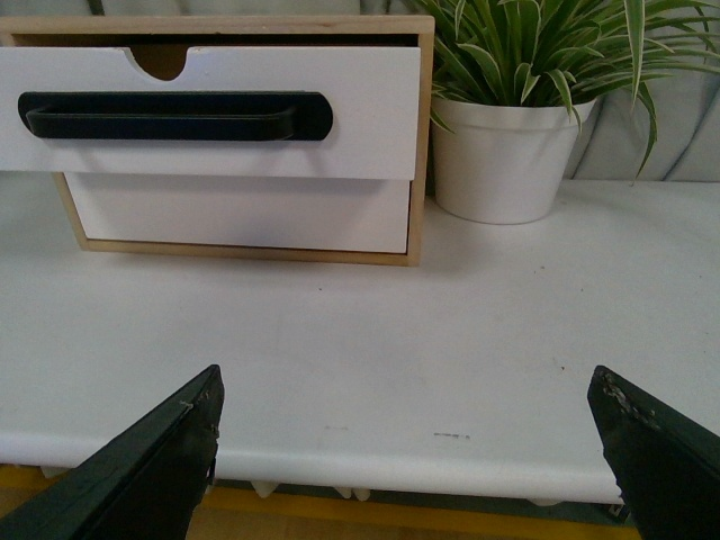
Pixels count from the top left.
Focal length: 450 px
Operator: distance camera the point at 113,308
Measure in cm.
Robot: 37.7 centimeters.
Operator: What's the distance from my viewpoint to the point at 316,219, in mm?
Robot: 410 millimeters.
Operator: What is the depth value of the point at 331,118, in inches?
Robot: 10.9 inches.
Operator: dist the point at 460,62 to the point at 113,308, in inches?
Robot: 15.5 inches.
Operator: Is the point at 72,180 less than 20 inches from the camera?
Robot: Yep.
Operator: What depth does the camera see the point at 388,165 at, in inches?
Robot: 11.5 inches.
